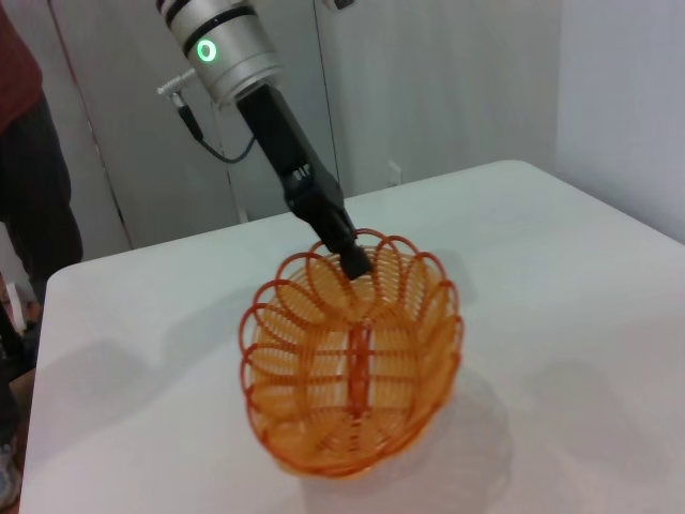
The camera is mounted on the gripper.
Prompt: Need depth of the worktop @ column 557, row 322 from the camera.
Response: Depth: 55.3 centimeters.

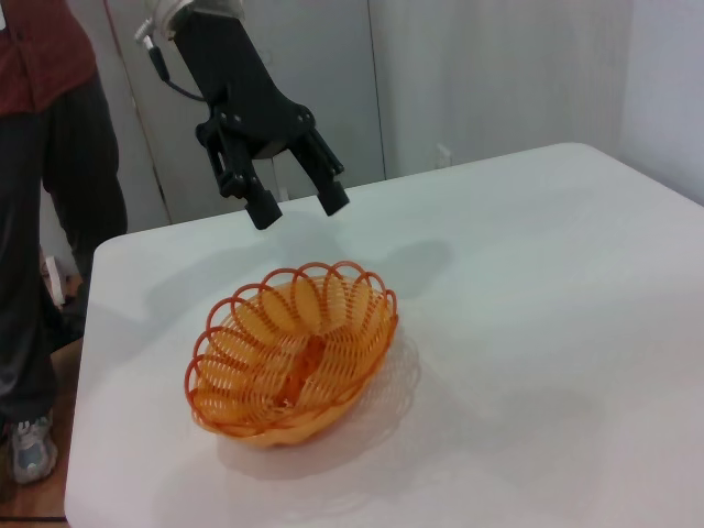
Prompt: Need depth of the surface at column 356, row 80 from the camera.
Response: Depth: 197.6 centimeters.

